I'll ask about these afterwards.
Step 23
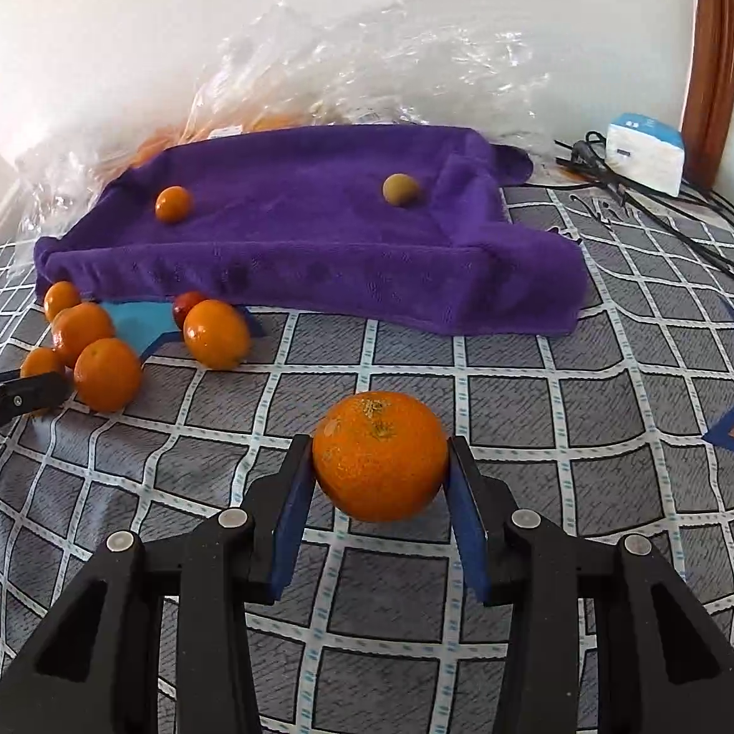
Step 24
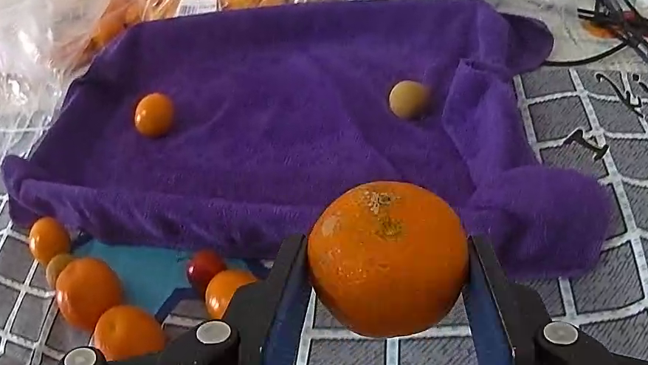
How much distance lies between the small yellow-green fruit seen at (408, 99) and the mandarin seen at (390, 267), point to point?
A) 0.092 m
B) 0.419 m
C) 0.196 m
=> C
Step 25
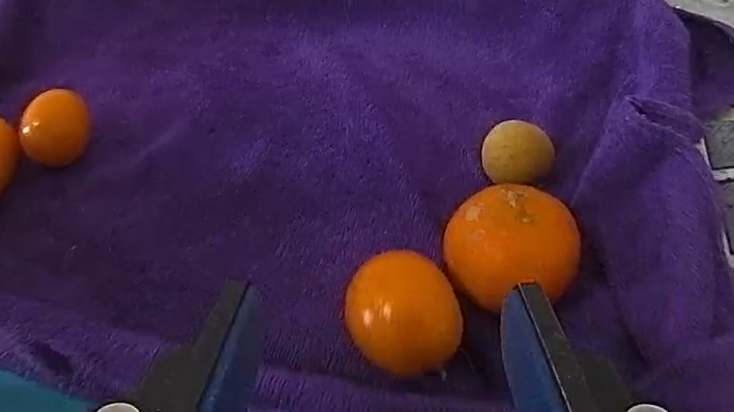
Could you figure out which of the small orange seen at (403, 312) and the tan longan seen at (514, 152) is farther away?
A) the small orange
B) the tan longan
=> B
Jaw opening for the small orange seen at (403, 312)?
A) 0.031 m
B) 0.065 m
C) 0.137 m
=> A
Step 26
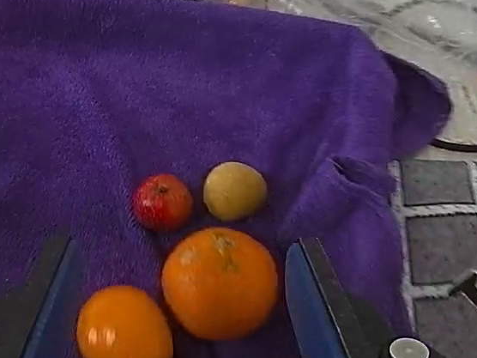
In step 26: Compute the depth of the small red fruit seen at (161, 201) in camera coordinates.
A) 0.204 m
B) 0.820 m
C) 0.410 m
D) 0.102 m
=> A
